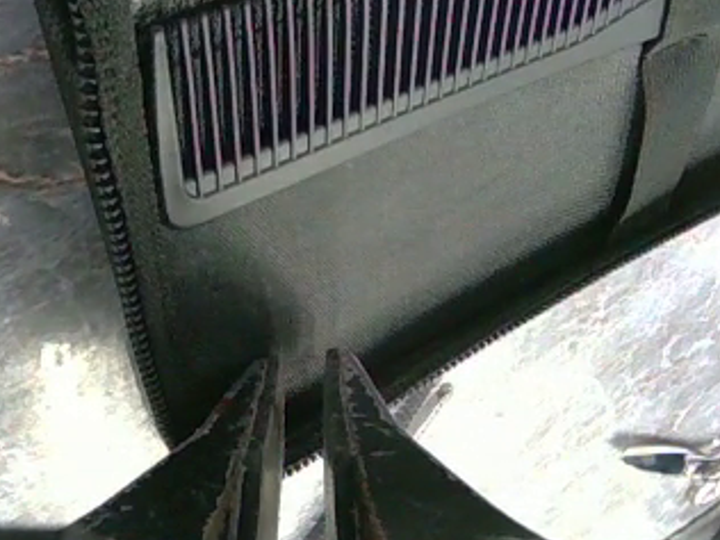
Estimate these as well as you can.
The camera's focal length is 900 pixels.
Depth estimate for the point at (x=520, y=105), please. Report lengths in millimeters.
151
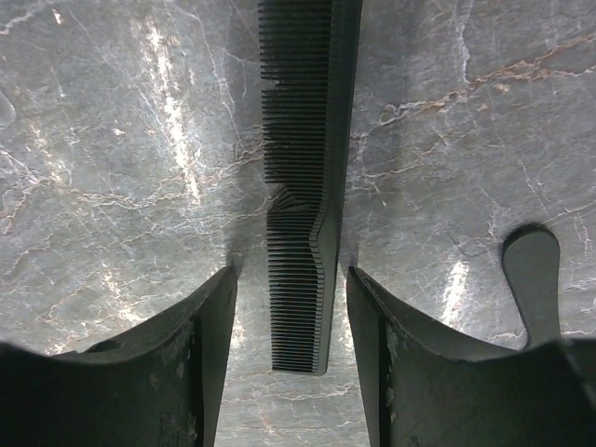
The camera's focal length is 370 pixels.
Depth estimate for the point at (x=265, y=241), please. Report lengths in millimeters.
143
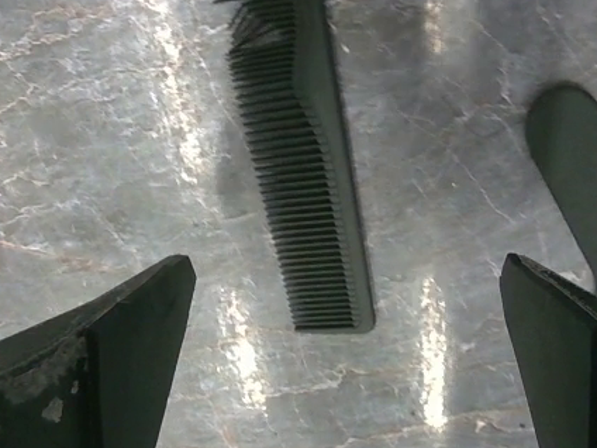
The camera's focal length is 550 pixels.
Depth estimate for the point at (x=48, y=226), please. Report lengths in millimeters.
182
